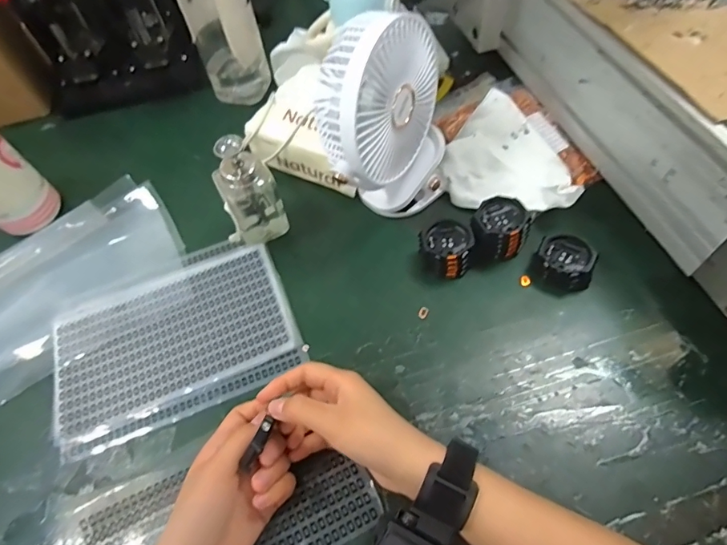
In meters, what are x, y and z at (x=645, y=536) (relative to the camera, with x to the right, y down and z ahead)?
(0.210, 0.196, 0.327)

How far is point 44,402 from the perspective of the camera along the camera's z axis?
419mm

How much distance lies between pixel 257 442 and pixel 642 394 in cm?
32.4

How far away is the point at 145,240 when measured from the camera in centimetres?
51.6

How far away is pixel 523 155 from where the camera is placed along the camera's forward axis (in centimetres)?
50.6

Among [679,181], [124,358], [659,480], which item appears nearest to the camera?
[659,480]

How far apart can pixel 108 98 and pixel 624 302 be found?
73.5cm

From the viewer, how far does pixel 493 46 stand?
613 mm

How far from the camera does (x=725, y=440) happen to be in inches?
14.06

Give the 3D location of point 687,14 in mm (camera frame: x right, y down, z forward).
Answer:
(306, -244, 416)

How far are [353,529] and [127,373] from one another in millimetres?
255

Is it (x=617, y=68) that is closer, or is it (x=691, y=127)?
(x=691, y=127)

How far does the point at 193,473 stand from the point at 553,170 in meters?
0.457

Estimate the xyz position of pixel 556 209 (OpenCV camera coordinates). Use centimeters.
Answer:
(21.3, -6.9, 48.8)

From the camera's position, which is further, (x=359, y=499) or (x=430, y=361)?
(x=430, y=361)

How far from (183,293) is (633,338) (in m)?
0.448

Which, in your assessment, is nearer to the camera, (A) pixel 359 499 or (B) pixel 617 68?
(A) pixel 359 499

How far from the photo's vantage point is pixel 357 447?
0.310 m

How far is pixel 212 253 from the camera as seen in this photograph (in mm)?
505

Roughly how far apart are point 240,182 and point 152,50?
342 millimetres

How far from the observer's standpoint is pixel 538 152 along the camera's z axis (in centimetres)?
50.5

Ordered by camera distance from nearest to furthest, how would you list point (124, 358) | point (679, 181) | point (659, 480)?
1. point (659, 480)
2. point (679, 181)
3. point (124, 358)

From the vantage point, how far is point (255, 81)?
64.3 cm
